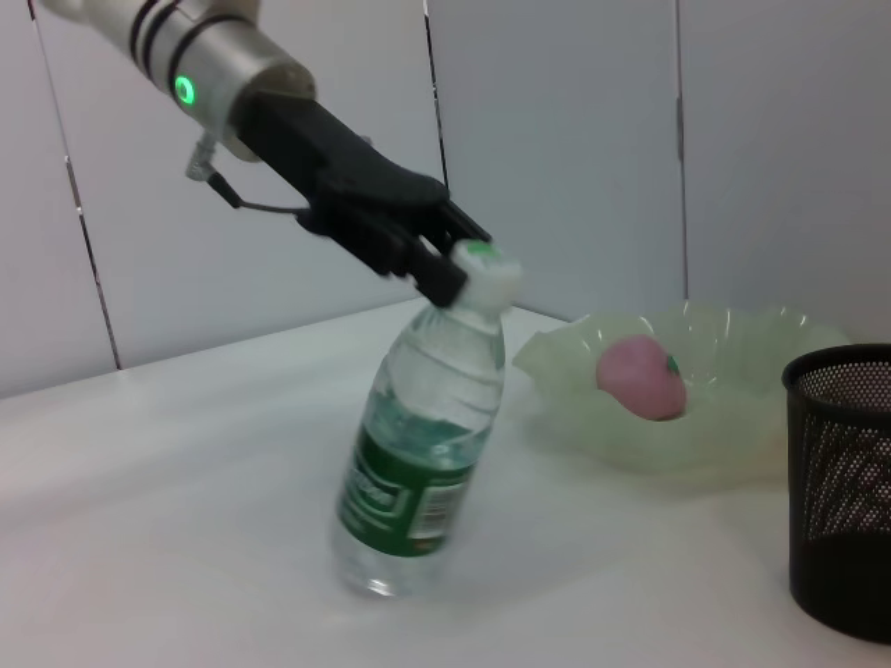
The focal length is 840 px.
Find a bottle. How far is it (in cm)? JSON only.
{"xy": [435, 400], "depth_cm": 38.2}
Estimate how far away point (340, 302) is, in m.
0.982
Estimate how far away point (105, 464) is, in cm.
63.2
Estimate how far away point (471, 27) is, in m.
0.874
